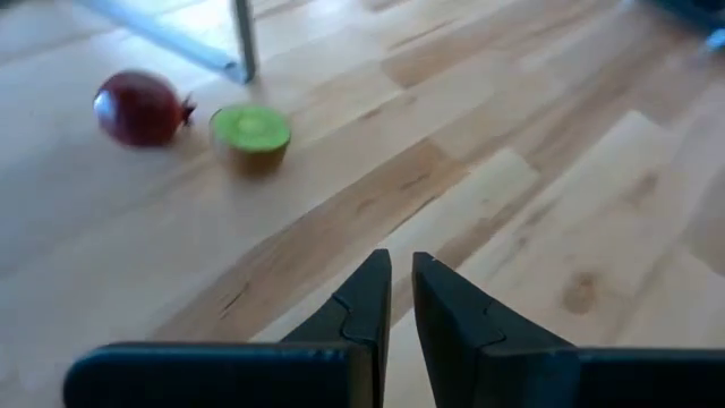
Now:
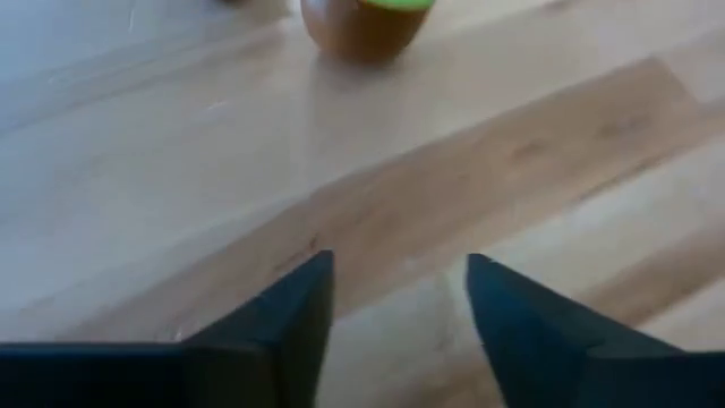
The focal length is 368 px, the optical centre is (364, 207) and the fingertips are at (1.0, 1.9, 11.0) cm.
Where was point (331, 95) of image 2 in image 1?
[239, 198]
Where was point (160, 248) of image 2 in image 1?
[153, 310]
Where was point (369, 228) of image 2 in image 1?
[278, 271]
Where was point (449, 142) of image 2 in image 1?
[316, 211]
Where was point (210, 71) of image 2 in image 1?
[160, 198]
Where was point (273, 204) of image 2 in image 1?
[218, 269]
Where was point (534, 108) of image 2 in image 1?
[364, 180]
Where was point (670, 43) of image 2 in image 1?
[434, 128]
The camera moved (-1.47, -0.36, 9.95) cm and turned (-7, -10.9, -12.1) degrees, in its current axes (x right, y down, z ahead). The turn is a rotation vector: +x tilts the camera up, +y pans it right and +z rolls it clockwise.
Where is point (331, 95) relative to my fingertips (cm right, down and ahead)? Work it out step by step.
In image 1: (239, 198)
Lens distortion: small
With the camera's turn undone = (239, 198) rotated by (7, 10.9, 12.1) degrees = (321, 136)
Shift in y = 136 − 95 = 41 px
Pixels from centre = 136 − 207 = -71 px
Depth = (focal length × move down − pixels from centre × move ahead) / shift = (368 × (-0.36) − (-71) × 9.95) / 41 = (-132.48 − (-706.45)) / 41 = 573.97 / 41 = 14.0 cm
Right of the camera = (x − centre x) × depth / focal length = (331 − 364) × 14.0 / 368 = -1.3 cm
Down from the camera = (y − centre y) × depth / focal length = (95 − 207) × 14.0 / 368 = -4.3 cm
From the fingertips = (right, down, depth) − fingertips = (-1.3, -4.3, 14.0) − (1.0, 1.9, 11.0) = (-2.3, -6.2, 3.0) cm
If I closed now, would that point be between the fingertips? no
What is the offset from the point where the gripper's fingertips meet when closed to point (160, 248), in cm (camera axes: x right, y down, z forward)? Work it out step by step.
In image 1: (153, 310)
Lens distortion: small
With the camera's turn undone = (153, 310) rotated by (7, 10.9, 12.1) degrees = (230, 222)
Shift in x = 230 − 160 = 70 px
Pixels from centre = 230 − 364 = -134 px
Depth = (focal length × move right − pixels from centre × move ahead) / shift = (368 × (-1.47) − (-134) × 9.95) / 70 = (-540.96 − (-1333.3)) / 70 = 792.34 / 70 = 11.3 cm
Right of the camera = (x − centre x) × depth / focal length = (160 − 364) × 11.3 / 368 = -6.3 cm
Down from the camera = (y − centre y) × depth / focal length = (248 − 207) × 11.3 / 368 = 1.3 cm
From the fingertips = (right, down, depth) − fingertips = (-6.3, 1.3, 11.3) − (1.0, 1.9, 11.0) = (-7.3, -0.6, 0.3) cm
If I closed now, would that point be between the fingertips? no
